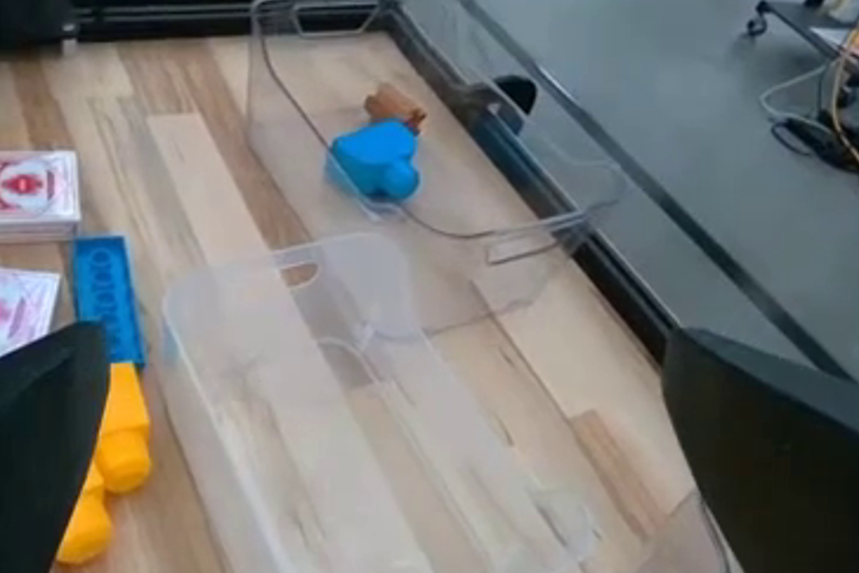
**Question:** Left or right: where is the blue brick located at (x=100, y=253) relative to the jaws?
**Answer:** Left

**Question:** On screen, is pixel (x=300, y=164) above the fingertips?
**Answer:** Yes

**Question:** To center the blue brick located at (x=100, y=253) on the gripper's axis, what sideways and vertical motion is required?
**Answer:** Left by 14.3 centimetres, down by 12.5 centimetres

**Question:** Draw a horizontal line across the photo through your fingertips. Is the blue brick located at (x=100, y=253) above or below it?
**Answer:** Above

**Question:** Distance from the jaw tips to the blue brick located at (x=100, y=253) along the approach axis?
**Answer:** 33.6 centimetres

